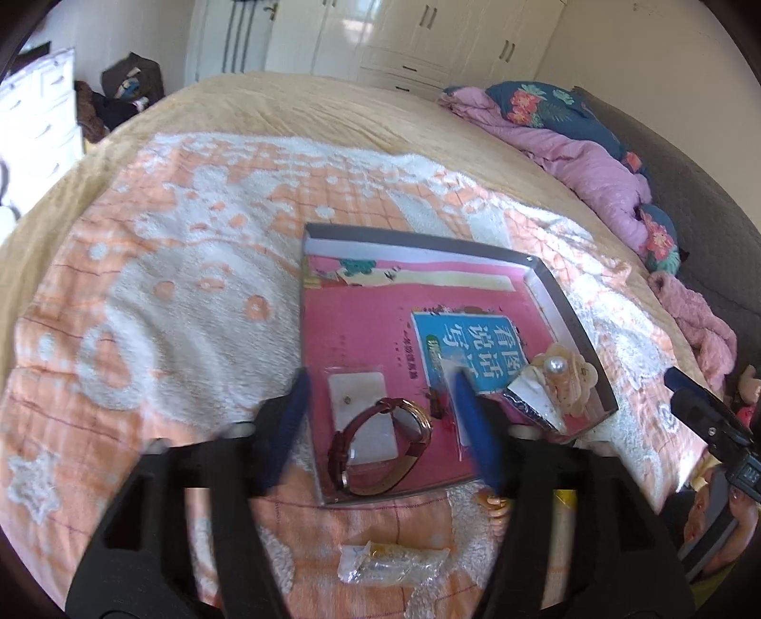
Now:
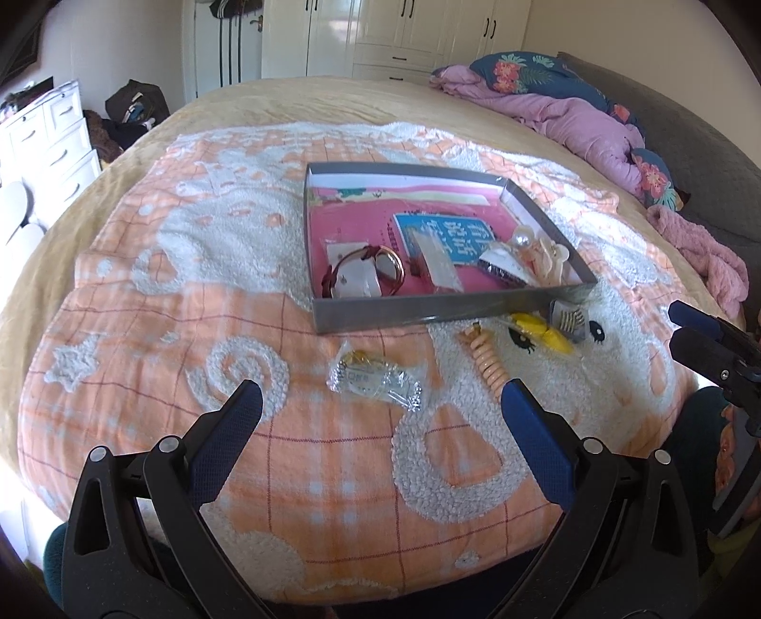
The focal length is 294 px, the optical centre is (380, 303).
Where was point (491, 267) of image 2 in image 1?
[520, 401]
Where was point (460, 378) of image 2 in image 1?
[473, 544]
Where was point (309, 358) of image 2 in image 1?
[314, 538]
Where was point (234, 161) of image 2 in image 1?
[212, 189]
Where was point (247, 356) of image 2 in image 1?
hidden
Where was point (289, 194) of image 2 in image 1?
[277, 261]
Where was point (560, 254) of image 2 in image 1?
[588, 378]
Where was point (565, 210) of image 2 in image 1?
[584, 290]
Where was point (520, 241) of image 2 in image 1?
[554, 367]
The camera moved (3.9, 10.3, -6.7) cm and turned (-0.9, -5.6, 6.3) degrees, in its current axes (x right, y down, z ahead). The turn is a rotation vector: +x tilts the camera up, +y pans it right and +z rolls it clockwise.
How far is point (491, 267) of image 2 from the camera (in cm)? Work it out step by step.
Match in image 1: (520, 401)
Lens distortion: too large to triangulate
Depth ≈ 27.7 cm
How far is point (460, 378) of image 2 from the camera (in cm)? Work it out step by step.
Match in image 1: (473, 544)
Lens distortion: too large to triangulate
Depth ≈ 21.0 cm
